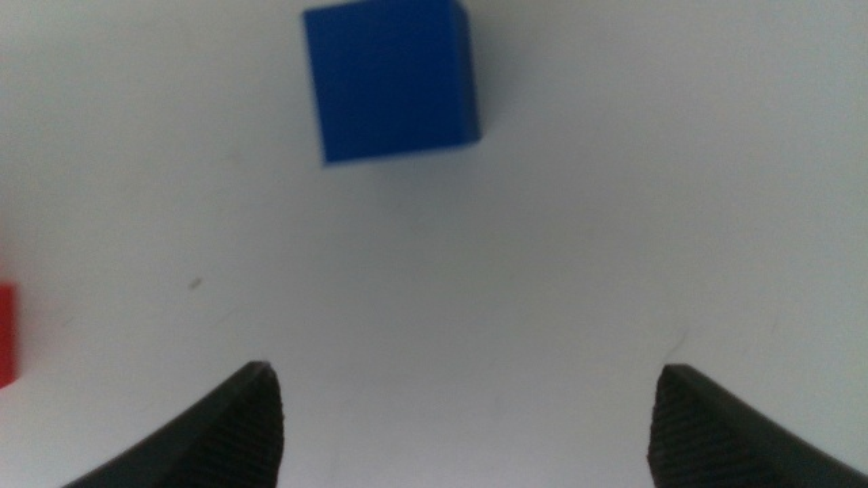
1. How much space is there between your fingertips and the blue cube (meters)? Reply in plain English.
That's about 0.133 meters.
